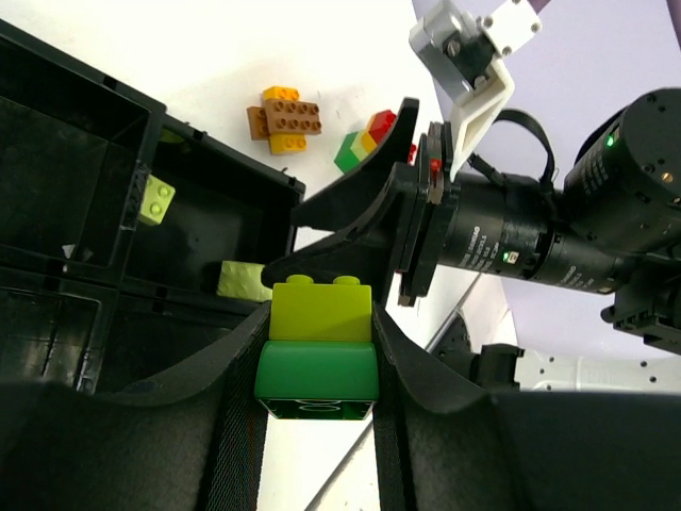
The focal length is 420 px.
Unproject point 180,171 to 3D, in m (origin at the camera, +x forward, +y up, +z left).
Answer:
(0.344, 0.071, 0.132)

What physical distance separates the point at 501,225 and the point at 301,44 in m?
0.367

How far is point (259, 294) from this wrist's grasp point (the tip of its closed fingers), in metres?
0.222

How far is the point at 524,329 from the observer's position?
2.938ft

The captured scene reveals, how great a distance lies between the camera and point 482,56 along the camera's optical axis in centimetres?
18.2

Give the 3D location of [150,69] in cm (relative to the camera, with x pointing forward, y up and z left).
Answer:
(34.5, 15.8, 15.8)

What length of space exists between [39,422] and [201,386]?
0.127ft

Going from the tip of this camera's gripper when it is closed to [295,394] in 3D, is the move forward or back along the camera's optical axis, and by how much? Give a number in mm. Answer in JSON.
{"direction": "back", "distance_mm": 46}

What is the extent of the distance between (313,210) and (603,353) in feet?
2.567

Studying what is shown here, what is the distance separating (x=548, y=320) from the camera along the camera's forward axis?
0.851m

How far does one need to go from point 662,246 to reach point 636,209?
0.042 meters

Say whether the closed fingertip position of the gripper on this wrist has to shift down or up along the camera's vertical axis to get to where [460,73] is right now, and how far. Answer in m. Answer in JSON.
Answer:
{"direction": "up", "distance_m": 0.101}

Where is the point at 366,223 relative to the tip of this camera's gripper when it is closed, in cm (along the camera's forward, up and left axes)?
(5.9, 3.5, -2.0)

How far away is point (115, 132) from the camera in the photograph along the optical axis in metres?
0.293

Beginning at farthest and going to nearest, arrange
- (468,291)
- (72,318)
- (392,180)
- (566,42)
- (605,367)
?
(468,291)
(566,42)
(605,367)
(72,318)
(392,180)

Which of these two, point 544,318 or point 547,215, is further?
point 544,318

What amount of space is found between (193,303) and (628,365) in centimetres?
47.1

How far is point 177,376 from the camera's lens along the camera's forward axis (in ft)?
0.263

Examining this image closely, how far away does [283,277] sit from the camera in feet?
0.808

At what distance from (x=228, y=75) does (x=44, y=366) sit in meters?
0.294

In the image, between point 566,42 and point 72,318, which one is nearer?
point 72,318

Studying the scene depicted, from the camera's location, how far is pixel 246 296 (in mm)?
354

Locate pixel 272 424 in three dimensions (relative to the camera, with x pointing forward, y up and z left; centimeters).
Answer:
(42.7, -17.1, 6.8)

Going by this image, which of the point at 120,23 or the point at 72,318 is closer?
the point at 72,318

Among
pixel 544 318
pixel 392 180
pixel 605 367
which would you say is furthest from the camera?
pixel 544 318

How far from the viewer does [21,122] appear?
274 mm

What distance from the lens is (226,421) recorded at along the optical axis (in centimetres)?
8.0
